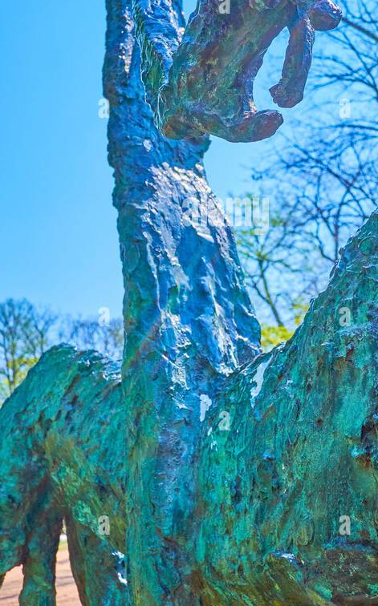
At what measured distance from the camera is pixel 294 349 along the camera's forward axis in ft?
8.28

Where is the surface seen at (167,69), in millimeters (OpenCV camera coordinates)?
(-64, -686, 2894)

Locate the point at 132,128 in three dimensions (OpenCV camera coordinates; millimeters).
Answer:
(-202, -629, 3566)

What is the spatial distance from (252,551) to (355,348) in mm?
661

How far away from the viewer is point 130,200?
341cm

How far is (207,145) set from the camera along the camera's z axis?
12.5 feet

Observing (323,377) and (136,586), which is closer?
(323,377)

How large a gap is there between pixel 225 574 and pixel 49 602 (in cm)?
174

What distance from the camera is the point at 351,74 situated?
415 inches

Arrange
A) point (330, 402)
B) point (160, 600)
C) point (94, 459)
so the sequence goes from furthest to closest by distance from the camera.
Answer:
point (94, 459) → point (160, 600) → point (330, 402)

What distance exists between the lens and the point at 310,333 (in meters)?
2.43

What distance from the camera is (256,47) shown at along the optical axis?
8.42ft

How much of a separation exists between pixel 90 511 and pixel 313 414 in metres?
1.62

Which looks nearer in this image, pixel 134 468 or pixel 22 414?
pixel 134 468

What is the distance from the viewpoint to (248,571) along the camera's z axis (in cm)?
255

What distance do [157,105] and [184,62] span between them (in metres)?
0.26

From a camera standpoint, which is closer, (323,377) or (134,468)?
(323,377)

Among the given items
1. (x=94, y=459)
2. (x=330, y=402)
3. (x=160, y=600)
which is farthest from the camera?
(x=94, y=459)

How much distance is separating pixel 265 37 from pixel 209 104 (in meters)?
0.23

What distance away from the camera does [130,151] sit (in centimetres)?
352

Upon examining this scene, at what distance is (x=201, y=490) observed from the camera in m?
2.89

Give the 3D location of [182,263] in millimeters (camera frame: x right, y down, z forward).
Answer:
(-22, -136, 3383)

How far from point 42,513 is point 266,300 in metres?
9.87
